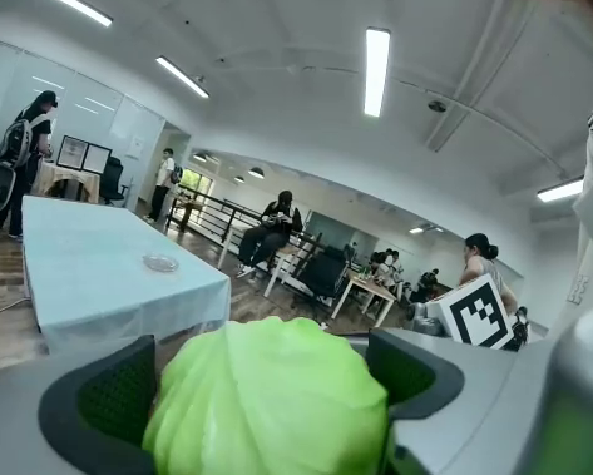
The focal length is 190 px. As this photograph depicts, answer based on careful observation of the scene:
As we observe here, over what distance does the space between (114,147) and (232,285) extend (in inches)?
137.21

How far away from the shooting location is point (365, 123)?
3.166 m

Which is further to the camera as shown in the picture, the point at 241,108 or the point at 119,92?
the point at 241,108

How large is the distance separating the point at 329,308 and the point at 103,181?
183.11 inches

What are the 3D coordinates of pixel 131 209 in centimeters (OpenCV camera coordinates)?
(-360.2, -66.7, 318.4)

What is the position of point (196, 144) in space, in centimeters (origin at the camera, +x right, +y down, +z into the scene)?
(-249.7, -246.0, 417.9)

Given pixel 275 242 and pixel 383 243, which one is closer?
pixel 275 242

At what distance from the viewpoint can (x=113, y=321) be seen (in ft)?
1.085

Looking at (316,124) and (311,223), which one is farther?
(311,223)

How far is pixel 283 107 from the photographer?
354.0 cm

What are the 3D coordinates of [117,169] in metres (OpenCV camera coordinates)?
(-3.229, -1.331, 2.441)

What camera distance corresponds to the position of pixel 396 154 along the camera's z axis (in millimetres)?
3080

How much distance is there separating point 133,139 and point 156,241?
3.642 m

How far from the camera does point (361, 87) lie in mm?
2864

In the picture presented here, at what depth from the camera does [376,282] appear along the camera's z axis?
3341mm

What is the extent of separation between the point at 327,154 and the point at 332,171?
12.91 inches

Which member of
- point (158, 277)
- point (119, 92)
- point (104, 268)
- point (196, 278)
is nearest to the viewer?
point (104, 268)

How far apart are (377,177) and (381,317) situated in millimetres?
2283

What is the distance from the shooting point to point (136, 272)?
0.528 m

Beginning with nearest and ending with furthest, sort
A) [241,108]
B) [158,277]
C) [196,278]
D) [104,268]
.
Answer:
[104,268]
[158,277]
[196,278]
[241,108]

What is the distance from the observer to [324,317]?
2.747 meters

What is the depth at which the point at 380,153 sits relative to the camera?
3.150 meters

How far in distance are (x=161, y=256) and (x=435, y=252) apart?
24.027ft
